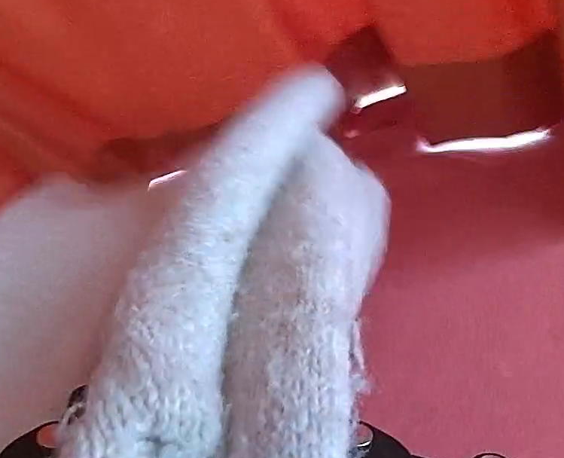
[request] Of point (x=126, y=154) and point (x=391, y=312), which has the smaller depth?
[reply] It looks like point (x=391, y=312) is nearer.
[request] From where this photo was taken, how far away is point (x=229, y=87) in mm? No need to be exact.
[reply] About 368 mm.
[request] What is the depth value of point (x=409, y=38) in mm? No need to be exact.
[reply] 284 mm.
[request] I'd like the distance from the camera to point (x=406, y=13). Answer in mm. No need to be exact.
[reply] Somewhere near 271 mm.
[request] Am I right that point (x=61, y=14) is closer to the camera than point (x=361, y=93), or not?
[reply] Yes.
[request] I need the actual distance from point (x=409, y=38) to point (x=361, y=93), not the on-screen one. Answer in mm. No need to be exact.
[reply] My estimate is 102 mm.
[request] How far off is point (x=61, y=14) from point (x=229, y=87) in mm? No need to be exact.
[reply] Roughly 151 mm.
